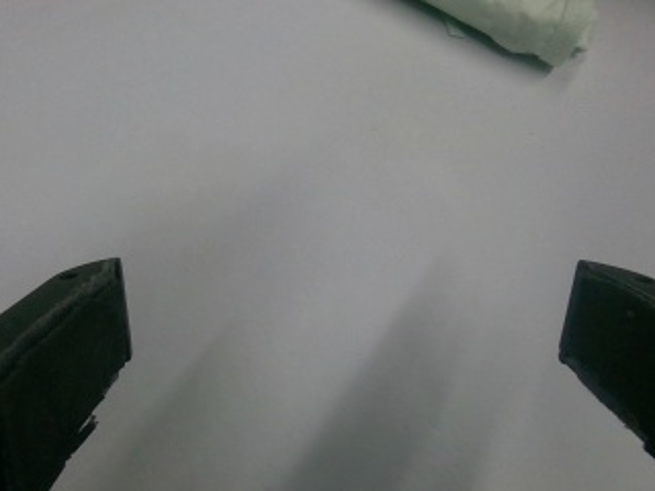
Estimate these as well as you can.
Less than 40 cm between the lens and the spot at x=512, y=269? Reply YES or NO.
YES
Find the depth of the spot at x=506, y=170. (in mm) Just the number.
182
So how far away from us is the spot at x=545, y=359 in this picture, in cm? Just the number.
14.3
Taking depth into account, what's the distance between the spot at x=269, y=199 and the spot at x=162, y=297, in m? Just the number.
0.049
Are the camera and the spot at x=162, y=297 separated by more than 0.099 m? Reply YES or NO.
YES
